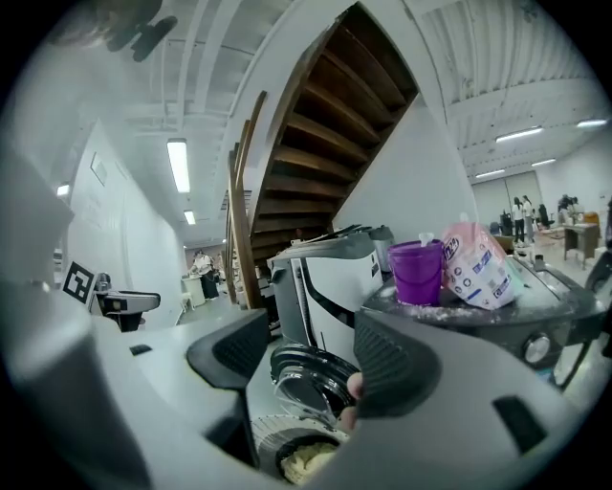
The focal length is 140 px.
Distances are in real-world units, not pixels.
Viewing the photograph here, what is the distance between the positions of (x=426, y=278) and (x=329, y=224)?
189.1 centimetres

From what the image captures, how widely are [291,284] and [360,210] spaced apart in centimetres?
137.6

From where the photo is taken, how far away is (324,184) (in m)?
1.609

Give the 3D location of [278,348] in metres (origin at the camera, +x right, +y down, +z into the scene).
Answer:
(-0.138, 0.443, 0.517)

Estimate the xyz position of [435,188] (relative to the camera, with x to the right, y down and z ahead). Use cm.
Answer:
(125.3, -55.8, 113.7)

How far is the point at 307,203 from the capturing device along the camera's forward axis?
1.710 meters

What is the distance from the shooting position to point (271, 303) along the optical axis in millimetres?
1763

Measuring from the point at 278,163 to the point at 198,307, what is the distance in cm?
389.3

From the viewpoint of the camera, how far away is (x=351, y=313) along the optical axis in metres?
0.639

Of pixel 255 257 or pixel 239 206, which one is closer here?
pixel 239 206

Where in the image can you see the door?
(306, 378)

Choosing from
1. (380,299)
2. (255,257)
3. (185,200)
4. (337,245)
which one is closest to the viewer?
(380,299)

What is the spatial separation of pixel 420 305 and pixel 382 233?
102.4 centimetres

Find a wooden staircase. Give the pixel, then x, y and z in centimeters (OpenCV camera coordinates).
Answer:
(316, 144), at (3.8, -85.8, 110.2)

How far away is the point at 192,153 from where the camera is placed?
1.441 meters

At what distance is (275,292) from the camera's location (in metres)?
0.943

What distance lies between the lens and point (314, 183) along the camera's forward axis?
1505 mm

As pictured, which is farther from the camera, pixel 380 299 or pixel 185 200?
pixel 185 200

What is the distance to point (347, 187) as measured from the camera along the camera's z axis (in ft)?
5.908
